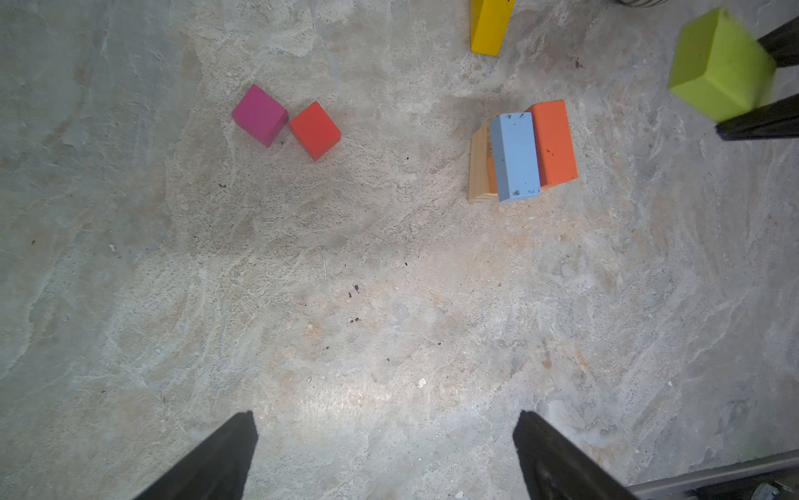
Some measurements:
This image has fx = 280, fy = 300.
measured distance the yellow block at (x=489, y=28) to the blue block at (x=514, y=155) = 5.3 inches
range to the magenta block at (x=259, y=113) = 8.6 inches
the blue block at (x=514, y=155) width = 1.3 inches
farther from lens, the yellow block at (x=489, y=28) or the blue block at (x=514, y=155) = The yellow block
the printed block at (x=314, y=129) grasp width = 1.2 inches
